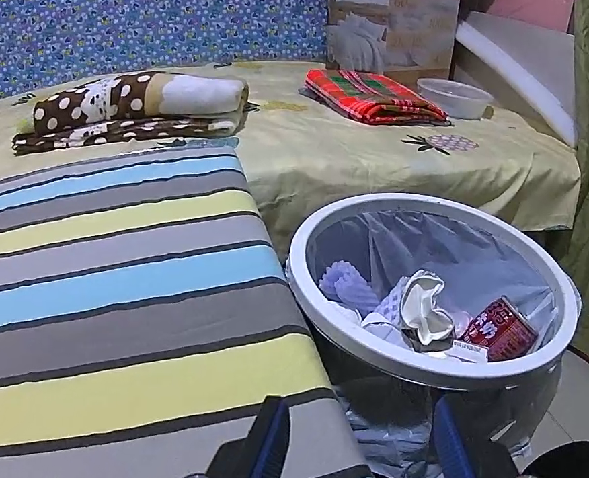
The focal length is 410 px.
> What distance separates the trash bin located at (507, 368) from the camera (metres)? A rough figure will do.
0.22 m
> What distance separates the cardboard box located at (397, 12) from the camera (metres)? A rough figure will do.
1.10 m
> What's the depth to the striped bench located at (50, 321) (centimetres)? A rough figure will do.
25 cm
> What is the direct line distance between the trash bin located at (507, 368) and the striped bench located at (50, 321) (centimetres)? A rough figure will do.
30 cm
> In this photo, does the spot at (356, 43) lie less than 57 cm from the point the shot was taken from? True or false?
false
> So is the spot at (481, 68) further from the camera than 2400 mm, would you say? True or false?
false
